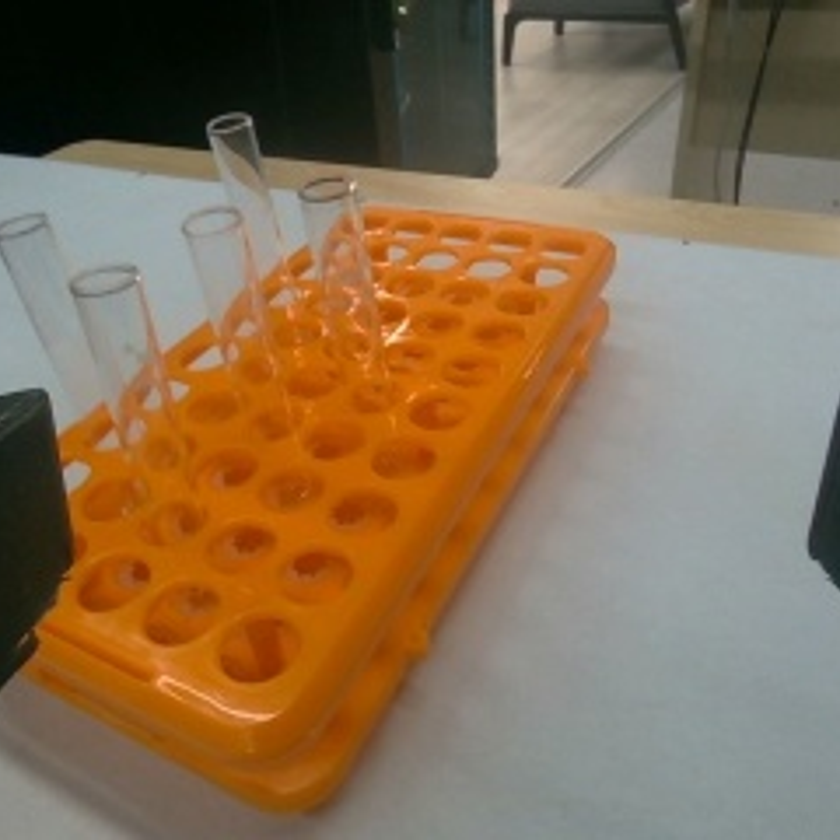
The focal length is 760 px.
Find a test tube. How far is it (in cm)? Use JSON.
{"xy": [26, 239], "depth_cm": 19.5}
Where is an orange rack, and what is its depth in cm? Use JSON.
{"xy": [239, 631], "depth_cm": 17.2}
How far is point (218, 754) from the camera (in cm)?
15.4
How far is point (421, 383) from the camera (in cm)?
23.8
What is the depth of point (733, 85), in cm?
137.2
